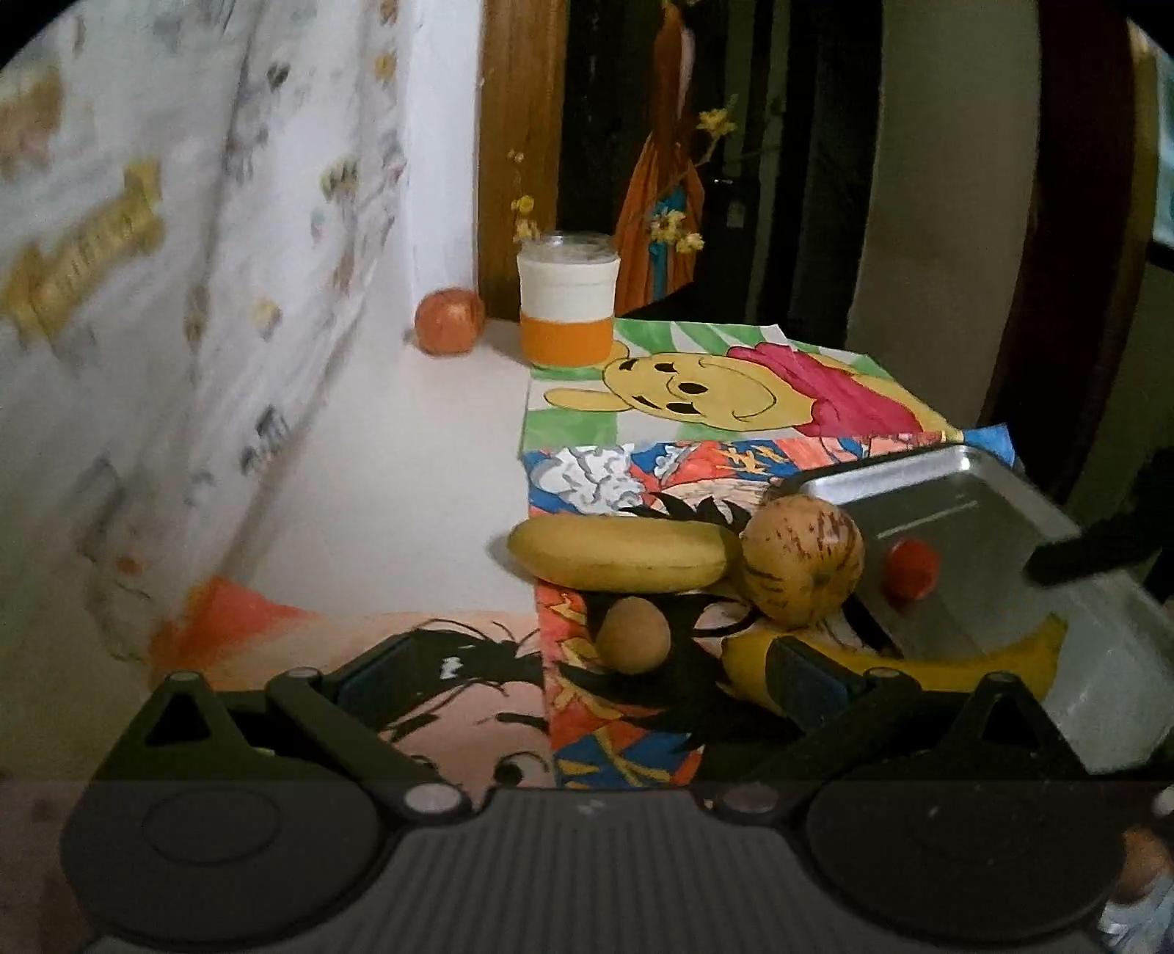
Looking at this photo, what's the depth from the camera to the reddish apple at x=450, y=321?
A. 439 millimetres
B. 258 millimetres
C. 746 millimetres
A
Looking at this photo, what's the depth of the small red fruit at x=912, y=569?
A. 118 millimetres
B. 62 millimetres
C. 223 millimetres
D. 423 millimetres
C
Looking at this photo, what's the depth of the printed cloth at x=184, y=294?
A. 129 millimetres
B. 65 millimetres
A
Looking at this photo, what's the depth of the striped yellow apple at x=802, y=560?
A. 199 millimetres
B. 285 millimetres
A
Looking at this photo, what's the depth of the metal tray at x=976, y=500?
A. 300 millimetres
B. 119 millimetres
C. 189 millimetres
A
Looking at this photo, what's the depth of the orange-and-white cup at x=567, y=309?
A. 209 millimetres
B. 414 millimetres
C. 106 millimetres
B
